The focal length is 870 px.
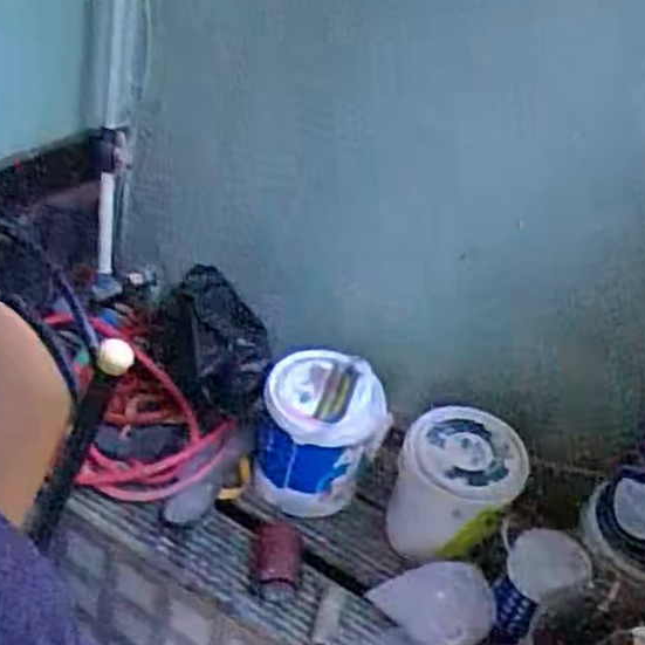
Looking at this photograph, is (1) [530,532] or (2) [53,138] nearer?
(1) [530,532]

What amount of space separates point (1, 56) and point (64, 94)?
112mm

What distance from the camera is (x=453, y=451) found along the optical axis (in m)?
1.218

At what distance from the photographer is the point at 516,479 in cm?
118.9

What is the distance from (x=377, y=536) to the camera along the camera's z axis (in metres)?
1.280

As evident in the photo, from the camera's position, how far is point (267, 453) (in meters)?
1.269

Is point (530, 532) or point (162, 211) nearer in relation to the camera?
point (530, 532)

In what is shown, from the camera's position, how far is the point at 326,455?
1.233m

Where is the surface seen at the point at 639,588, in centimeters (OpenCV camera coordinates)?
(40.6, 34.0, 109.7)

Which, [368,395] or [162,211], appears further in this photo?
[162,211]

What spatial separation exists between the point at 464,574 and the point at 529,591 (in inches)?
3.61

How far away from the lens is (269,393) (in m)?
1.236

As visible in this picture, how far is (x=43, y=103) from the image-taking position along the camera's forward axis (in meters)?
1.376

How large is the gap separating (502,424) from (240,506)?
1.313 ft

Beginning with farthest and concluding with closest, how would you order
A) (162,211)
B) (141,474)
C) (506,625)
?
(162,211) → (141,474) → (506,625)

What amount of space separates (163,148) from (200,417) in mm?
415

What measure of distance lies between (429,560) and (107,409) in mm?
542

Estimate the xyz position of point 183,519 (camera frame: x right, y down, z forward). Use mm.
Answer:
(-204, 287, 1252)

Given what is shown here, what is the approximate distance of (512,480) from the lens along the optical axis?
1191 millimetres

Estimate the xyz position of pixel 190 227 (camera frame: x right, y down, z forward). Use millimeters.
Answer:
(-218, -155, 1442)

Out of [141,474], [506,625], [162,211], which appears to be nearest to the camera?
[506,625]

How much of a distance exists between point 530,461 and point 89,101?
837 millimetres

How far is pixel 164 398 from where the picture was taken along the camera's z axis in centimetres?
134.0
